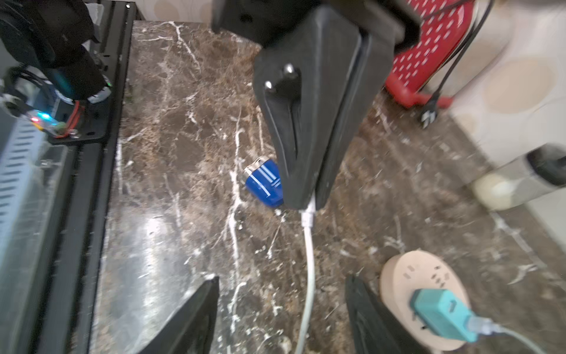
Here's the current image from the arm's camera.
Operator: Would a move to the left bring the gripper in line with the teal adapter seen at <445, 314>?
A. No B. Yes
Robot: A. No
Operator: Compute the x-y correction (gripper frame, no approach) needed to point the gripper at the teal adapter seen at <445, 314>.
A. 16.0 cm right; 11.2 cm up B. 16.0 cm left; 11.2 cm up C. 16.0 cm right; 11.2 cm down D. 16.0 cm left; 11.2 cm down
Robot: C. 16.0 cm right; 11.2 cm down
